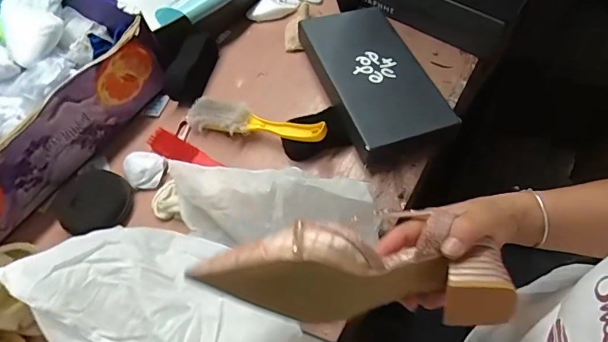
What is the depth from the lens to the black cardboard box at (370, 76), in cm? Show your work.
Edge pixels: (323, 16), (396, 157)
True size parallel to the image plane ≈ 26.2 cm
Size in pixels = √((396 - 323)² + (157 - 16)²) = 159 px
Focal length ≈ 430 px
Distance from the camera = focal length × true size / size in pixels = 430 × 26.2 / 159 = 70.9 cm
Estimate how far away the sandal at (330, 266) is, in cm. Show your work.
Edge pixels: (190, 268), (516, 306)
True size parallel to the image plane ≈ 25.5 cm
Size in pixels = √((516 - 190)² + (306 - 268)²) = 328 px
Distance from the camera = focal length × true size / size in pixels = 430 × 25.5 / 328 = 33.4 cm
